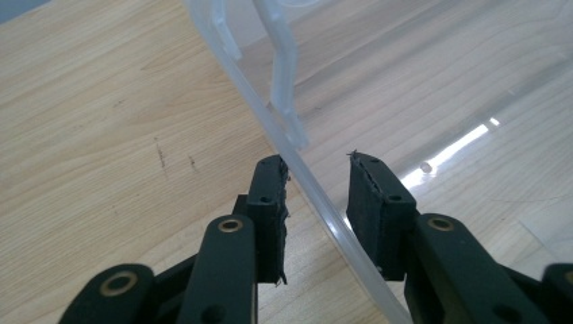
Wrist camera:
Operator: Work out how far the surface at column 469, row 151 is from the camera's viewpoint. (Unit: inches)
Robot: 7.2
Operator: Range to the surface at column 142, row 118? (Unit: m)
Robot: 0.242
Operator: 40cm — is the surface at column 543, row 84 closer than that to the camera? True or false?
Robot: True
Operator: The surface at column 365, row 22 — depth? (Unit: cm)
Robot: 24.6
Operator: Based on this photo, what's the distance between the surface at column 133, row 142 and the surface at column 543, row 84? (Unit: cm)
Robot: 29.9
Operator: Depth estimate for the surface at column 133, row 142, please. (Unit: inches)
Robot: 9.2
